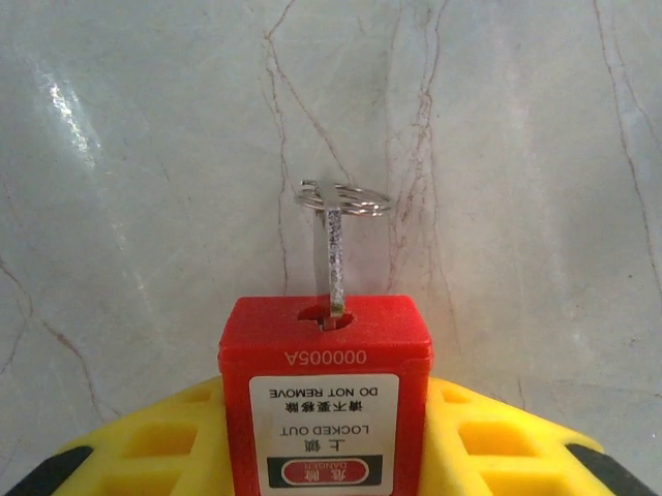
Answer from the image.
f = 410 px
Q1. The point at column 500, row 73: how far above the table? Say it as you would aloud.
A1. Zero centimetres

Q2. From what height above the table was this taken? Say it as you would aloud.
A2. Ten centimetres

